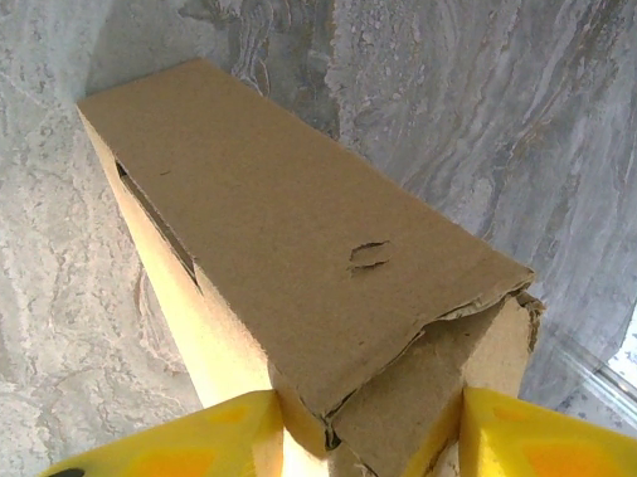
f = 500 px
Can you measure pixel column 543, row 432 to pixel column 497, row 194?
a. 45.4 centimeters b. 30.9 centimeters c. 21.0 centimeters
b
Which one is more distant from the lens: pixel column 413, row 419 or pixel column 188, row 154?
a. pixel column 413, row 419 b. pixel column 188, row 154
b
Say the depth of pixel column 477, row 268.
a. 35.9 centimeters b. 18.6 centimeters c. 9.6 centimeters
c
Pixel column 113, row 339 nearer to the lens than pixel column 564, row 117?
a. Yes b. No
a
Report the depth value at pixel column 497, row 194.
a. 35.5 centimeters b. 7.4 centimeters c. 16.2 centimeters
a
What's the depth to pixel column 543, row 432?
a. 3.8 centimeters b. 2.1 centimeters c. 6.9 centimeters d. 1.1 centimeters
c
Say how far pixel column 113, row 339 is from pixel column 477, row 268.
a. 20.6 centimeters b. 51.8 centimeters c. 32.6 centimeters d. 82.2 centimeters
a
